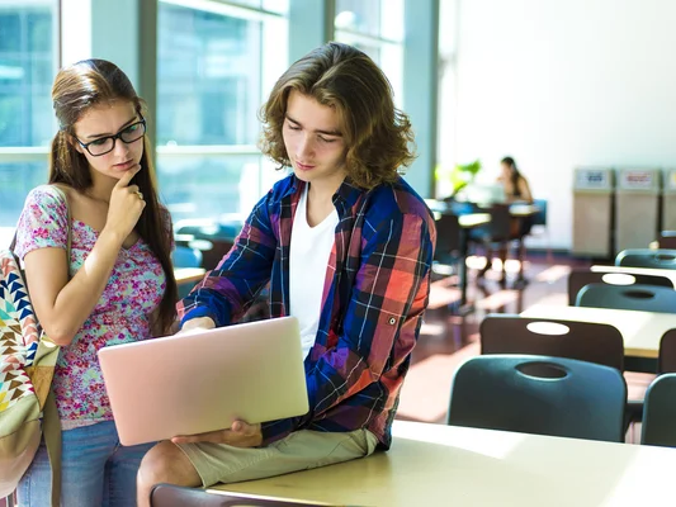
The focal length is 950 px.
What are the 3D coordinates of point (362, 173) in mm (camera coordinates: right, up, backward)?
(44, 146, -1711)

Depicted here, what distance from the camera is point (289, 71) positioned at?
5.65ft

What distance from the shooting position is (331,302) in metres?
1.69

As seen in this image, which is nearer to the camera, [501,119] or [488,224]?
[488,224]

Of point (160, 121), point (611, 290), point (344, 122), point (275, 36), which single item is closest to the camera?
point (344, 122)

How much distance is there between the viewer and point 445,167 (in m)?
13.0

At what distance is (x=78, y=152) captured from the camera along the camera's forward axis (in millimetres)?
1860

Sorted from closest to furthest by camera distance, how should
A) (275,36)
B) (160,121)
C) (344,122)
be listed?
1. (344,122)
2. (160,121)
3. (275,36)

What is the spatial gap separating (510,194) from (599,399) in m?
8.87

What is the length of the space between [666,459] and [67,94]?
52.1 inches

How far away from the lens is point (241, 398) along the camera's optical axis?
152 cm

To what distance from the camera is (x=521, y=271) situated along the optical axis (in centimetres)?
958

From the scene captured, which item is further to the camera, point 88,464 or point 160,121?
point 160,121

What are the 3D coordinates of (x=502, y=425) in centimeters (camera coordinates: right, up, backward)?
(43, -44, -245)

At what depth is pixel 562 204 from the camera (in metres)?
12.4

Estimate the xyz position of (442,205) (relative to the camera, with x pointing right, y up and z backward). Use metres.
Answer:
(1.05, 0.48, -9.58)

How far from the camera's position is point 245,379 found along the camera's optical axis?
150 cm

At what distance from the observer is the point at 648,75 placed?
11.8 meters

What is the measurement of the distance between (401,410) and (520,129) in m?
8.25

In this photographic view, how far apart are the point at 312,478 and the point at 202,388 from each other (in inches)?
11.4

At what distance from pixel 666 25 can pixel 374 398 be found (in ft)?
36.6

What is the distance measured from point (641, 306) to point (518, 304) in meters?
4.61

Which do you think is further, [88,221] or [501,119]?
[501,119]
